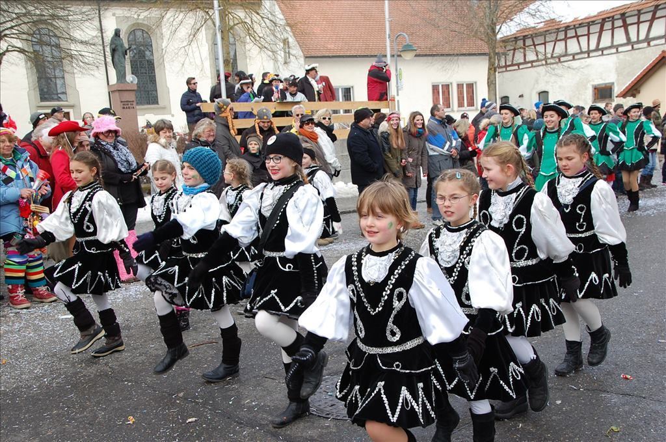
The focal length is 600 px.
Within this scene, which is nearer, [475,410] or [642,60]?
[475,410]

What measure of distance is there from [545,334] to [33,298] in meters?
5.79

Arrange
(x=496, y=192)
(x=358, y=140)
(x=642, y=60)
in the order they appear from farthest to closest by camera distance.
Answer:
1. (x=642, y=60)
2. (x=358, y=140)
3. (x=496, y=192)

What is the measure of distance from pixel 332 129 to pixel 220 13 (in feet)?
54.0

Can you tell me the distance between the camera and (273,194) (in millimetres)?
4016

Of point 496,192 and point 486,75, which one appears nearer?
point 496,192

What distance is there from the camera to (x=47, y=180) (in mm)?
7199

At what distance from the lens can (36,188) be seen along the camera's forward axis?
6.92 m

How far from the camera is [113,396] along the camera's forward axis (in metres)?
4.51

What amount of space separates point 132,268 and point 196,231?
224 centimetres

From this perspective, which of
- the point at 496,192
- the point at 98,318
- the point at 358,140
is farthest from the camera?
the point at 358,140

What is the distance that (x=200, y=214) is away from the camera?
171 inches

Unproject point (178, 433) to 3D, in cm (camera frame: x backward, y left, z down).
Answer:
(-387, 100, 137)

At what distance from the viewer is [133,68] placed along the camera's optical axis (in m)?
32.0

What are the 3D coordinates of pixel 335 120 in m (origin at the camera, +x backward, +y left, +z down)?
(-16.17, -0.08, -2.73)

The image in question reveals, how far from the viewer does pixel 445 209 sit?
328 centimetres

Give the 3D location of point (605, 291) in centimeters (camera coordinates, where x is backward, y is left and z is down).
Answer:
(-429, -196, 51)

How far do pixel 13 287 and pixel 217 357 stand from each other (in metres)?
3.19

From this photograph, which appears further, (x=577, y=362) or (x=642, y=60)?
(x=642, y=60)

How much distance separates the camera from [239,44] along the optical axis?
32594mm

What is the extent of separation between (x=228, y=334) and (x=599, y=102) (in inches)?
1446

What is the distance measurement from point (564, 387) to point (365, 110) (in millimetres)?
6210

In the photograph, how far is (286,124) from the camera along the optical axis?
1320 centimetres
